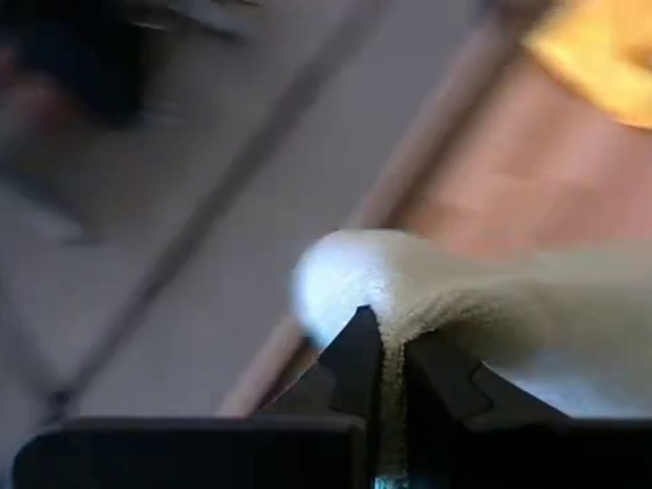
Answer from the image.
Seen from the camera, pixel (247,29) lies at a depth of 2.2 m.
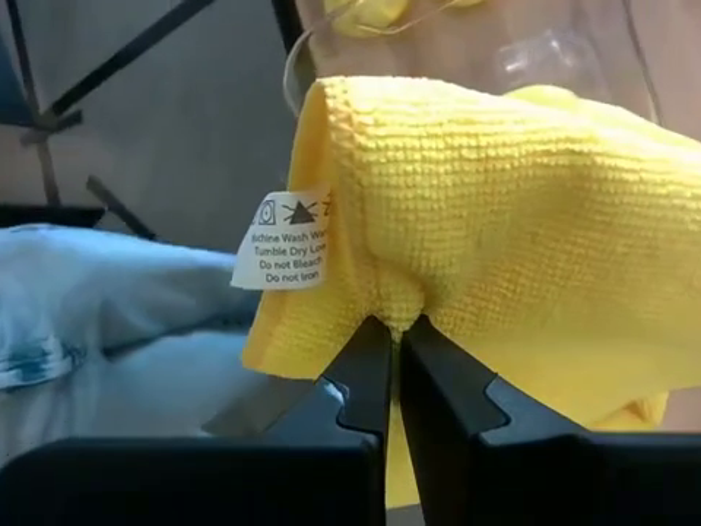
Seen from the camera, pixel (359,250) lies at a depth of 0.1 m.
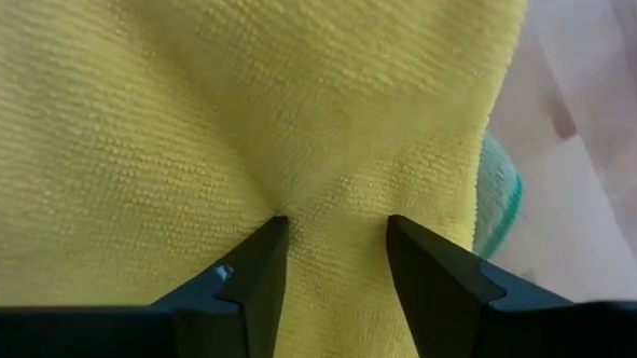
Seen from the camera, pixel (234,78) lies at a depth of 0.1 m.
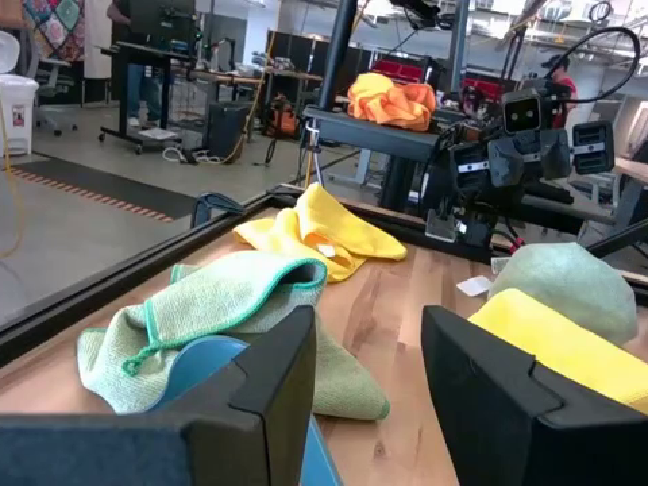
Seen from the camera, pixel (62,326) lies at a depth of 0.4 m.
